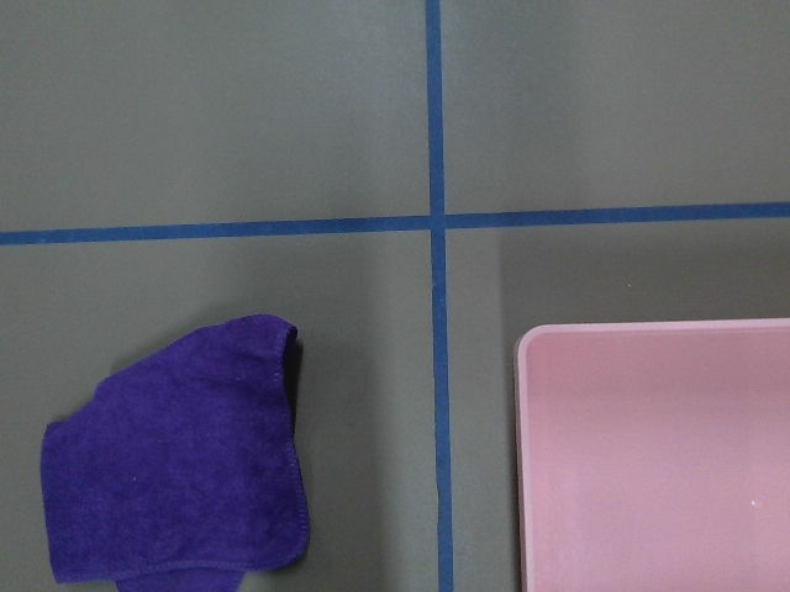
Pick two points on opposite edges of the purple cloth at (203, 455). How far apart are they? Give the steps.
Real size ~ 18.5 cm
Endpoints: (41, 466), (294, 450)
Size in the image = sqrt((294 - 41)**2 + (466 - 450)**2) = 254 px
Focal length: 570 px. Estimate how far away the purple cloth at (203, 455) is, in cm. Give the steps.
Distance = focal length * real size / size in the image = 570 * 18.5 / 254 = 41.5 cm
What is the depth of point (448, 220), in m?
0.395
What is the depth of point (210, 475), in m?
0.400
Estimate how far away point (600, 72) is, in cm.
38.8
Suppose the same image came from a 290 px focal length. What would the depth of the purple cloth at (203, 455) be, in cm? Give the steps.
Distance = focal length * real size / size in the image = 290 * 18.5 / 254 = 21.1 cm
